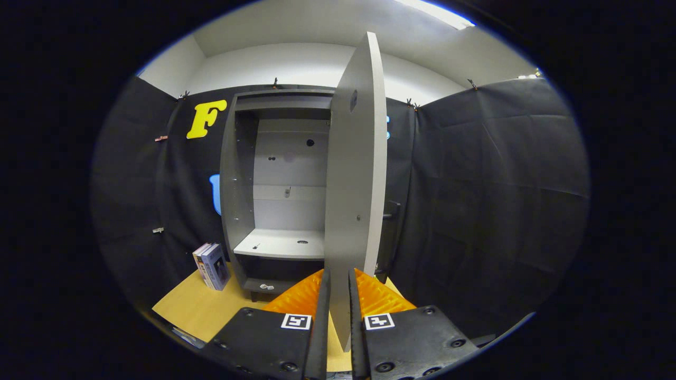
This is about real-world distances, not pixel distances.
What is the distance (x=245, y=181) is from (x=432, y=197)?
110.4 cm

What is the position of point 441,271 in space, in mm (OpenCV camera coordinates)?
(653, 557, 901)

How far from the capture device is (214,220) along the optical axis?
0.853 metres

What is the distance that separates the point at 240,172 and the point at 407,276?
1.383 meters

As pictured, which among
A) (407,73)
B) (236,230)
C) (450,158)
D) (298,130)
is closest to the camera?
(236,230)

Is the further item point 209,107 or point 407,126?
point 407,126

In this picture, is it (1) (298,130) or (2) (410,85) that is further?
(2) (410,85)

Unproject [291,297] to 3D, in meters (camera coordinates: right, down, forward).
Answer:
(-0.030, 0.070, 0.086)

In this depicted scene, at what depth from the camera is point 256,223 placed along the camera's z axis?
759 millimetres

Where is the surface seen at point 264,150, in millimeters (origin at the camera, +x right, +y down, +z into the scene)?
(-358, -249, 722)

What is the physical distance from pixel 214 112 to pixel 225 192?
88.1 centimetres

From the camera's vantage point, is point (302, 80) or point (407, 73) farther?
point (407, 73)

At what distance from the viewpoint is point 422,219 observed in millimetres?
1134

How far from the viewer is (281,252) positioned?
21.54 inches

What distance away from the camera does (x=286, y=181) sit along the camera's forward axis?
0.761 metres

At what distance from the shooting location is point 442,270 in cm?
89.1

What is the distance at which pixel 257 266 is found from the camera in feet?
2.370

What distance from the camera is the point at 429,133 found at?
42.57 inches

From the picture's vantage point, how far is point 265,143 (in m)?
0.718

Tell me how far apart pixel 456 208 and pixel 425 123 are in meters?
0.756

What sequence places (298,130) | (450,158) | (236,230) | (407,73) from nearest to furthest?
(236,230) → (298,130) → (450,158) → (407,73)

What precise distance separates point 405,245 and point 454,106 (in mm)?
1236

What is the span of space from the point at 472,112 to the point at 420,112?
1.668 ft
